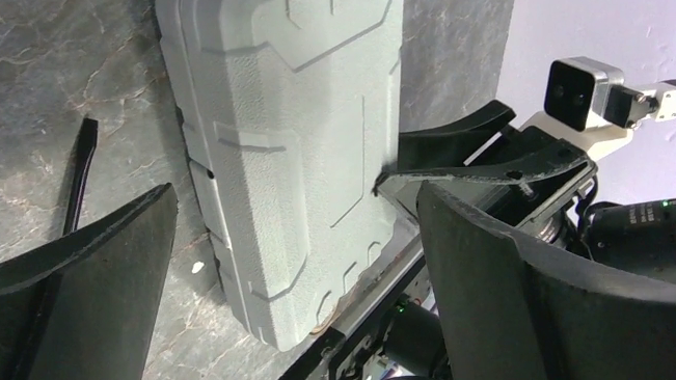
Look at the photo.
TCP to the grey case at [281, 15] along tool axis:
5 centimeters.
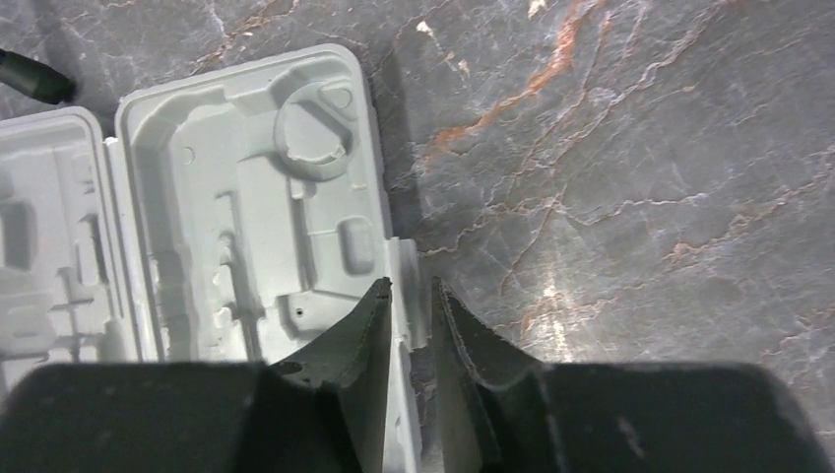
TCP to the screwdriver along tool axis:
11 centimeters.
